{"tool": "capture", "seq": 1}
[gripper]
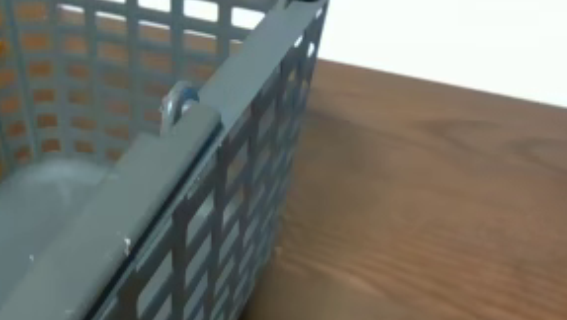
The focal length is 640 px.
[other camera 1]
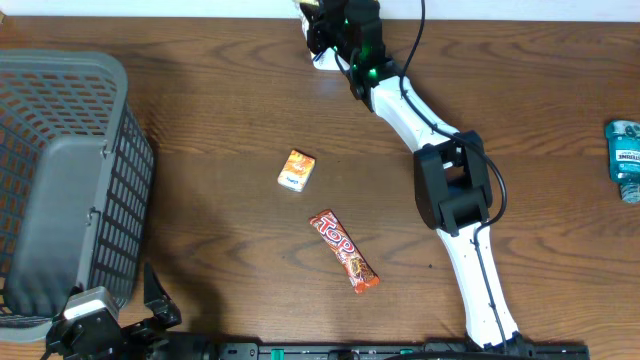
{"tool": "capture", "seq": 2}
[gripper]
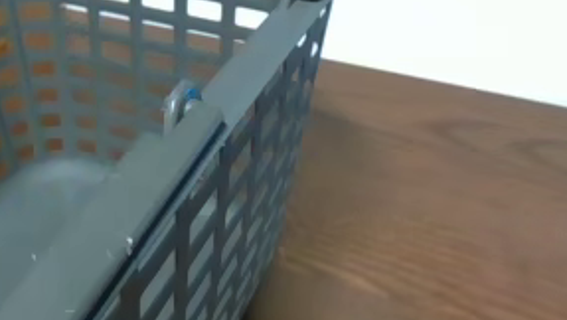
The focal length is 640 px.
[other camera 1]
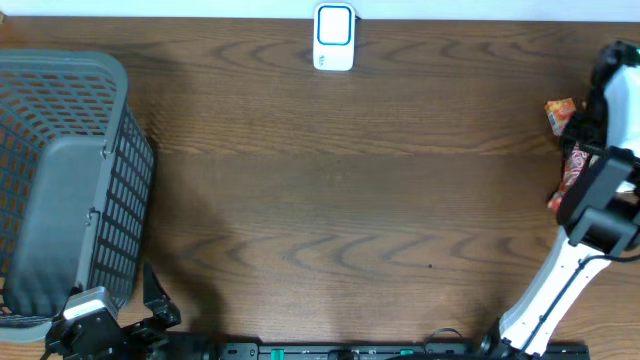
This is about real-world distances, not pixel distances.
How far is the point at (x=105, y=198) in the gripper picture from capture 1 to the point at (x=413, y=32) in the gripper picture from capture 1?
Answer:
Approx. 0.641 meters.
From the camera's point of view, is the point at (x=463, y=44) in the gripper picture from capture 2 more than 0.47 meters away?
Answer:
Yep.
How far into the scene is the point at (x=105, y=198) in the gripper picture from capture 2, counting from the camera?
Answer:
Approx. 0.134 meters.
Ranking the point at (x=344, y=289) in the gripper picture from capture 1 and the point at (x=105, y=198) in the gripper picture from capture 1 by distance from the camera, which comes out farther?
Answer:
The point at (x=344, y=289) in the gripper picture from capture 1.
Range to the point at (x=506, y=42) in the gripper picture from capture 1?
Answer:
Approx. 0.707 meters.
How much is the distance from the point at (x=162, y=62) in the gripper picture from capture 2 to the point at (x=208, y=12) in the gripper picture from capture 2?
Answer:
Approx. 0.053 meters.
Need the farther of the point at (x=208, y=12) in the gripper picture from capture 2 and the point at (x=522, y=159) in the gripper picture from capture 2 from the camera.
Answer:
The point at (x=522, y=159) in the gripper picture from capture 2.
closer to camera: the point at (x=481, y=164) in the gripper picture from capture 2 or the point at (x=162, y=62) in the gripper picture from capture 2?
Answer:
The point at (x=162, y=62) in the gripper picture from capture 2.
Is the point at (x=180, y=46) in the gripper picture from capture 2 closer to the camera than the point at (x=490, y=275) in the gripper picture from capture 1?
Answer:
Yep.
